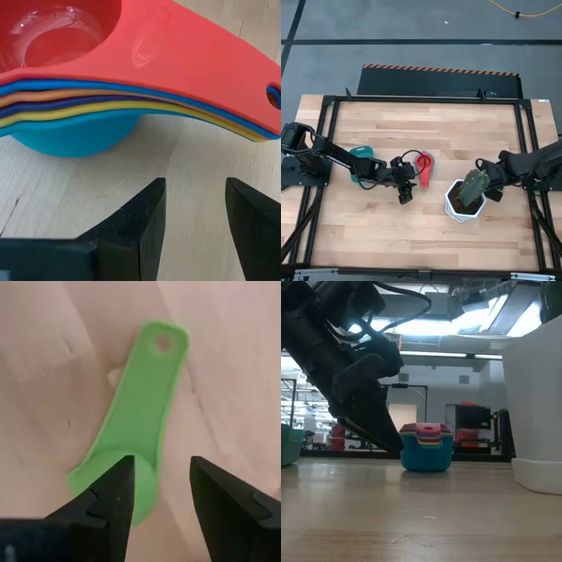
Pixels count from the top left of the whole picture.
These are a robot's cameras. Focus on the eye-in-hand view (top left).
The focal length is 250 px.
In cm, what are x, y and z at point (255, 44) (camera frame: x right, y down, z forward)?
(8.6, -7.2, 18.0)

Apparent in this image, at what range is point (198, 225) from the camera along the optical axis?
131mm

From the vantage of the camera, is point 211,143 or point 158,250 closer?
point 158,250

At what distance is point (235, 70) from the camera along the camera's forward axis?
0.301 ft

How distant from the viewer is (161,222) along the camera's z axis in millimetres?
86

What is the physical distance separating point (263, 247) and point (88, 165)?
3.99 inches

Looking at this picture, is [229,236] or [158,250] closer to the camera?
[158,250]

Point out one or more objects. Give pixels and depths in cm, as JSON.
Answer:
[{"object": "red cup", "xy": [76, 32], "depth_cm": 11.1}]

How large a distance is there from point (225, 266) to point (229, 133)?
7.6 cm

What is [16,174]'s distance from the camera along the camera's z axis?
0.471 ft

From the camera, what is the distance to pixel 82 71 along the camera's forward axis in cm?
8.1

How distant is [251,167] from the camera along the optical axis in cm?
14.3

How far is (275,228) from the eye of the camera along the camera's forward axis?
60 millimetres

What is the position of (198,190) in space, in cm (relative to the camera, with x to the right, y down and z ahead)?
(3.3, 2.8, 13.8)

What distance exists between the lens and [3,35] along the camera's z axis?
10.3cm

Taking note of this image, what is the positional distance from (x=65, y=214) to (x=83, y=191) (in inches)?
0.58

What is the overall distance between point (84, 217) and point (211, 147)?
0.265 ft

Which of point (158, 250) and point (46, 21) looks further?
point (46, 21)
